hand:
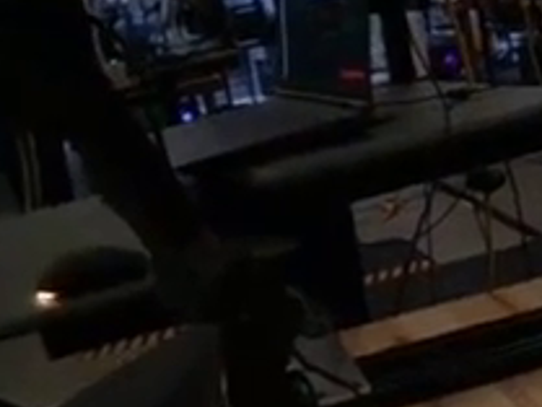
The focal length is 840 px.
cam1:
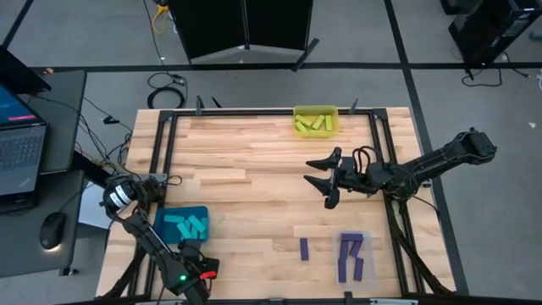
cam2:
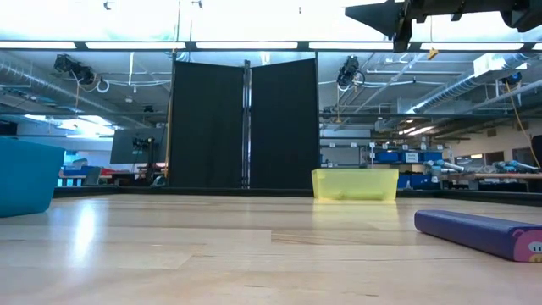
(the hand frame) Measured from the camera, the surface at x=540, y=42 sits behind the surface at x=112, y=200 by 424.8cm.
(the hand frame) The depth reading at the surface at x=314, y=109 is 113.4cm.
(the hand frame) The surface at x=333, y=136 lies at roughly 101.9cm from the camera.
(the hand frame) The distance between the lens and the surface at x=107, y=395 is 8.4cm.
